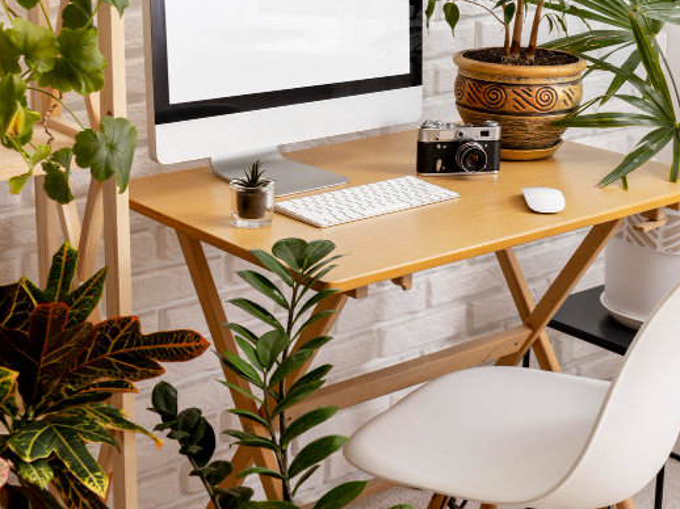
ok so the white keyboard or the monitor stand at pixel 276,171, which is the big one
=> white keyboard
